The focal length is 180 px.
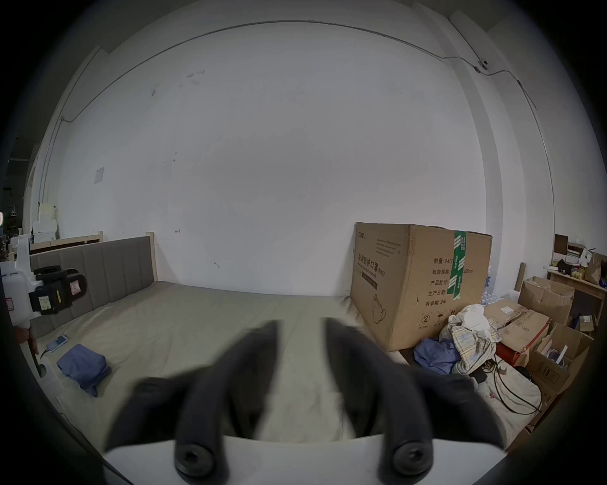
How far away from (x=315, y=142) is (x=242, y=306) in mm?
1112

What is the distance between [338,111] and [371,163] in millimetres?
450

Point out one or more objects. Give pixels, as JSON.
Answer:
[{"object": "plaid shirt", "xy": [474, 340]}]

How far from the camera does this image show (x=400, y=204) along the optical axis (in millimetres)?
1131

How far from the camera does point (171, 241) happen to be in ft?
3.674

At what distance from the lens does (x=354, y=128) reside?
1063 millimetres

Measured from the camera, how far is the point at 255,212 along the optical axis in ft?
3.672

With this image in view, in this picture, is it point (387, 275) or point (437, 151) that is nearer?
point (387, 275)

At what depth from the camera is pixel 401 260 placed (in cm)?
57.0

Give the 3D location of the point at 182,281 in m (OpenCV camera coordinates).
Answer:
(-0.921, 0.293, 1.153)

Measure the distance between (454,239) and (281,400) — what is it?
0.790 meters

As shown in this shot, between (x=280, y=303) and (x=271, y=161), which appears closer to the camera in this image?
(x=280, y=303)

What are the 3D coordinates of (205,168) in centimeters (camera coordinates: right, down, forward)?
(-68.8, -52.5, 107.2)

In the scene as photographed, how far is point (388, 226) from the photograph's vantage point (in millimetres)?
694

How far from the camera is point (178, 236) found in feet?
3.670

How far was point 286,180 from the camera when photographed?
1.100 metres

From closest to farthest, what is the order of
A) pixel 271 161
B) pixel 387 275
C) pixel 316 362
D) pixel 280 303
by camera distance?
pixel 316 362 < pixel 387 275 < pixel 280 303 < pixel 271 161

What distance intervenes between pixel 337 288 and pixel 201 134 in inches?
59.27
